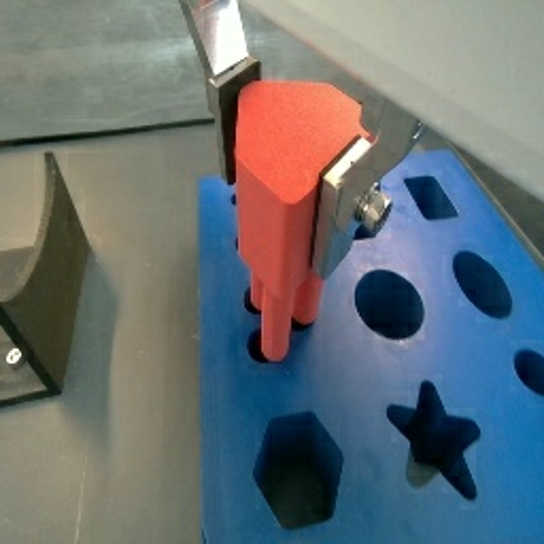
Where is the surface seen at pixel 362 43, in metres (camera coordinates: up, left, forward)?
(0.039, -0.022, 0.075)

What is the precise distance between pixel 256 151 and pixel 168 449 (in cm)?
16.2

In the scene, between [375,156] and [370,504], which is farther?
[370,504]

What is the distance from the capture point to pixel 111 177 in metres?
0.37

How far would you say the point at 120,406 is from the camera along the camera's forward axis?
8.97 inches

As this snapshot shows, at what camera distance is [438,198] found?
0.911 ft

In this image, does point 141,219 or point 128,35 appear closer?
point 141,219

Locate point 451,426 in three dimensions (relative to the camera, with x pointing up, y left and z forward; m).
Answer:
(-0.062, -0.099, 0.176)

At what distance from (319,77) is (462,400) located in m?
0.36

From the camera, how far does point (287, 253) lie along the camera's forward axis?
0.13 m

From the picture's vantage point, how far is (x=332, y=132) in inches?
4.80

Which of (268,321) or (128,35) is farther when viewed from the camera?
(128,35)

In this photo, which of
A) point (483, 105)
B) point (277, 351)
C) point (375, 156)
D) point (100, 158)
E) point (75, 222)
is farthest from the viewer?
point (100, 158)

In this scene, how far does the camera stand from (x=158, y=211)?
1.107 ft

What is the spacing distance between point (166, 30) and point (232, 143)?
350 mm

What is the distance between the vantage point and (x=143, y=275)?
0.958 feet

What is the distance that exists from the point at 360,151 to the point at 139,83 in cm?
38.6

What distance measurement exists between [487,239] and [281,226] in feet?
0.66

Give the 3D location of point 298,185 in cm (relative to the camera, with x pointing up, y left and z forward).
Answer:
(2.2, -1.1, 11.1)

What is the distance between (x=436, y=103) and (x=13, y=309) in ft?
0.73

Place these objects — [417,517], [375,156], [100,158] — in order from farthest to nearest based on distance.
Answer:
1. [100,158]
2. [417,517]
3. [375,156]

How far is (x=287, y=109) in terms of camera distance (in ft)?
0.42

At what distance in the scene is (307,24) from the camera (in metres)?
0.08
